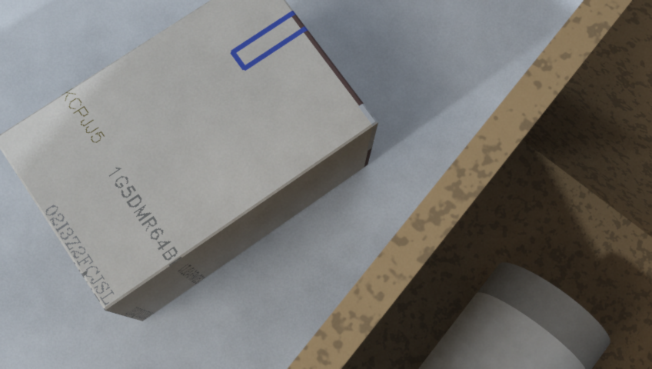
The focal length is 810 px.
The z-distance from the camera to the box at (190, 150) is 0.29 metres.
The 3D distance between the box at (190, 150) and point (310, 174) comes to 0.04 metres.
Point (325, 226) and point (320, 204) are 0.01 metres apart.
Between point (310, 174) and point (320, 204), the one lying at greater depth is point (320, 204).
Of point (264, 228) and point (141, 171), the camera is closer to point (141, 171).
